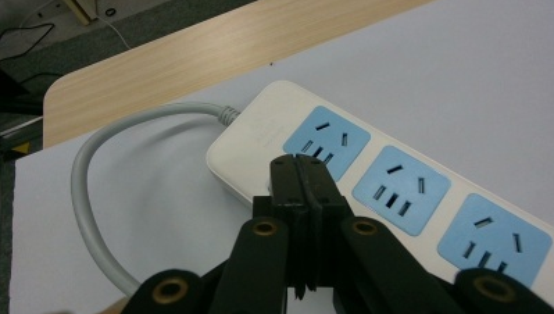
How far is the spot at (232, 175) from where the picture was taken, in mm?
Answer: It's 154 millimetres away.
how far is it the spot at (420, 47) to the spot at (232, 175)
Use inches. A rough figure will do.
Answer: Around 6 inches.
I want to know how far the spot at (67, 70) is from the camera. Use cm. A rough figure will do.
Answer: Approximately 122 centimetres.
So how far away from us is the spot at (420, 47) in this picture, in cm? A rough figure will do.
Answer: I'd estimate 21 centimetres.
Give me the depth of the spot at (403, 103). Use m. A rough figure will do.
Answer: Looks like 0.19 metres.
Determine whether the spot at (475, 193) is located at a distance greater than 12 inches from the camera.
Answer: No
